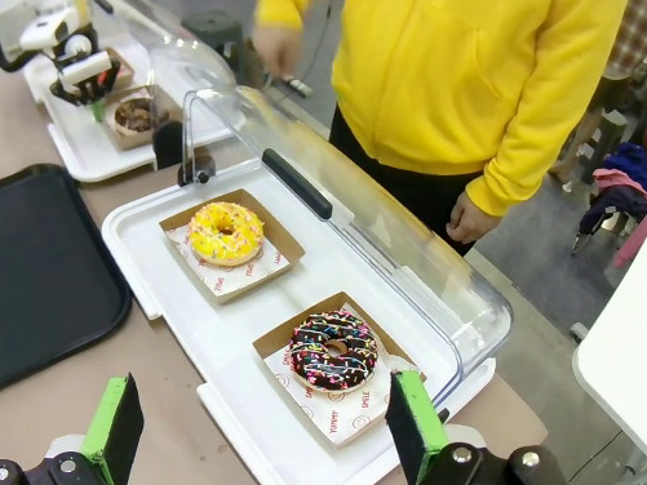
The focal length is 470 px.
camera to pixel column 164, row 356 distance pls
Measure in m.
0.480m
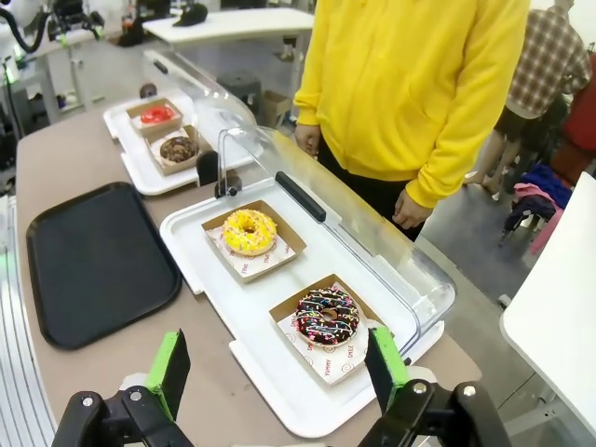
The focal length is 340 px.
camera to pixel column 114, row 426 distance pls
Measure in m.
0.077m
